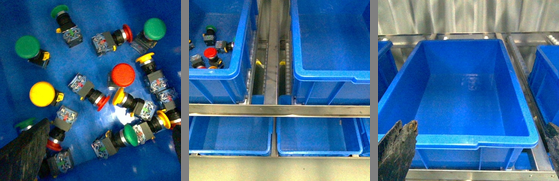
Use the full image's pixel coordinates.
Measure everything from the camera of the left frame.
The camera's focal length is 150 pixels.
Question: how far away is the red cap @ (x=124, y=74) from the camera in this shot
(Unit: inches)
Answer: 9.3 in

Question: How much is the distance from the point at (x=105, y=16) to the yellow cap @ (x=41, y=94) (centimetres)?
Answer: 21.9 cm

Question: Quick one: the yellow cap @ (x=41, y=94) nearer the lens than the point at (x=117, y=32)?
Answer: yes

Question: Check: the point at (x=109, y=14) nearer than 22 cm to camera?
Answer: no

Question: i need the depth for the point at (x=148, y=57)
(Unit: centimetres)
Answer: 28.1 cm

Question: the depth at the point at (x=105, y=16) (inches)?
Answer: 12.9 in

